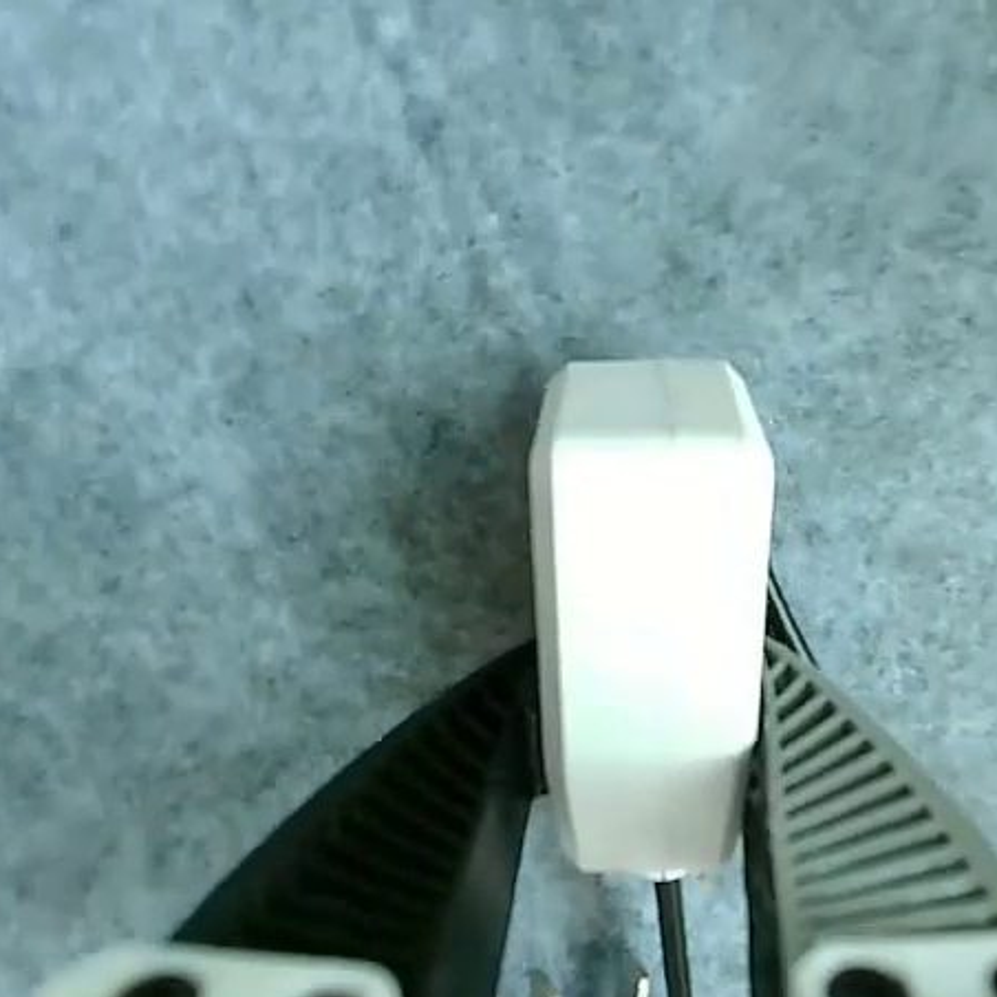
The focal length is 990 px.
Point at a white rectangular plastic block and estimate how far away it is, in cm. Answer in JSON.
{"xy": [651, 453], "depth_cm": 9.4}
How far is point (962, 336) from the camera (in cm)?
12.2
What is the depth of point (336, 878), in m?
0.089
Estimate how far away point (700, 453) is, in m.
0.094
